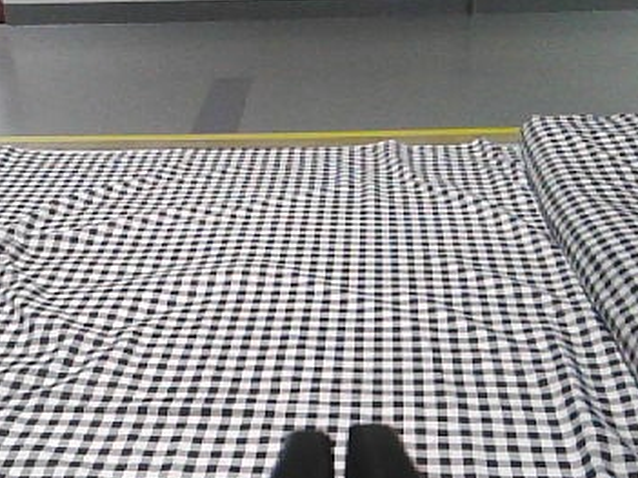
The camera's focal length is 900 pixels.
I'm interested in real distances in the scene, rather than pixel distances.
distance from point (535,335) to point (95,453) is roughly 47.6 cm
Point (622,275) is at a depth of 98.0 cm.
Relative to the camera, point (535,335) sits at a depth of 97.8 cm.
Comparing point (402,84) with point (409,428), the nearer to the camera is point (409,428).
